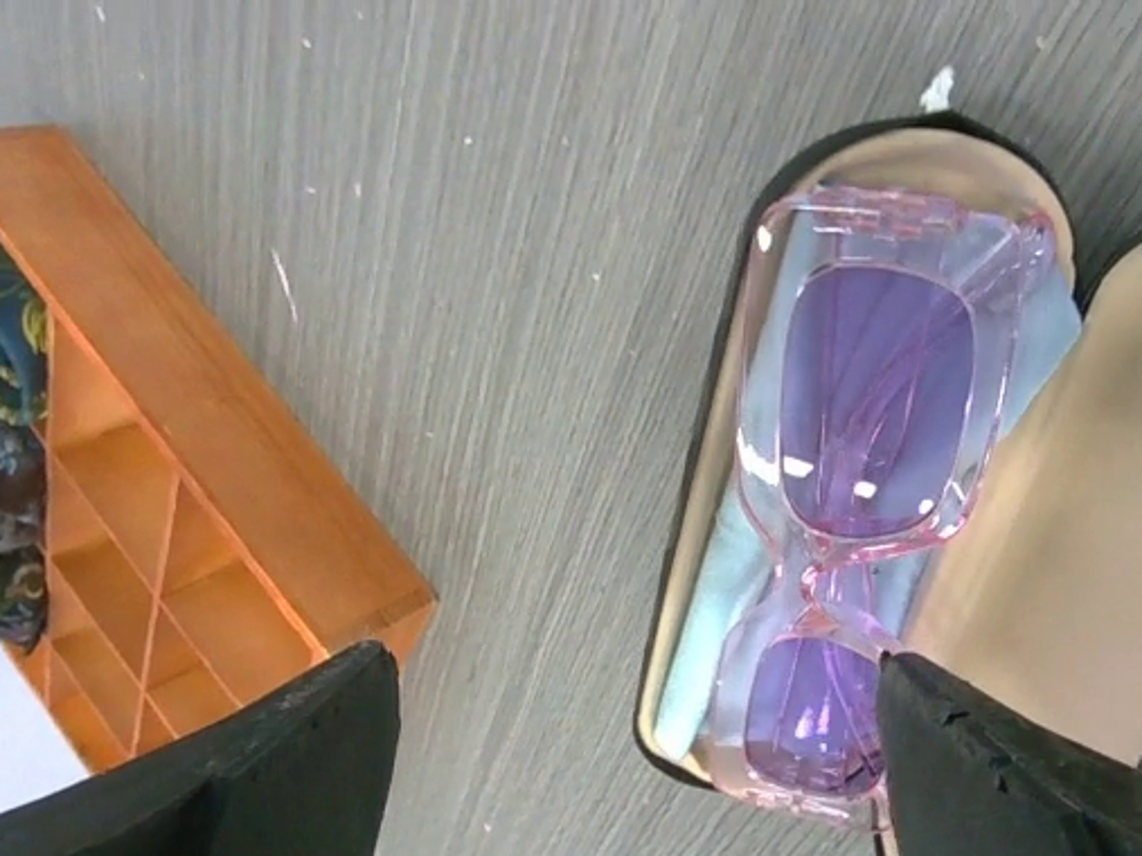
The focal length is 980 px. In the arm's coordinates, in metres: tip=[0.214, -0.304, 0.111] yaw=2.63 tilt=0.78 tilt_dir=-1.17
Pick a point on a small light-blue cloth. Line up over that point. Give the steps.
Small light-blue cloth: pixel (733, 573)
Going straight down, the gripper lands at: (810, 547)
Error right in the picture ≈ -0.017 m
Error up in the picture ≈ -0.011 m
Picture right, in the arm's axes = (cos(yaw), sin(yaw)) = (cos(2.63), sin(2.63)) = (-0.872, 0.490)
Picture up, in the arm's axes = (-sin(yaw), cos(yaw)) = (-0.490, -0.872)
Move = error right × picture right + error up × picture up = -0.017 × (-0.872, 0.490) + (-0.011) × (-0.490, -0.872) = (0.020, 0.001) m
Goal = tip + move = (0.214, -0.304) + (0.020, 0.001) = (0.234, -0.303) m
Distance to move = √(0.020² + 0.001²) = 0.02002 m
Lined up to begin with (within 0.02 m)? 0.02002 ≥ 0.02, so no
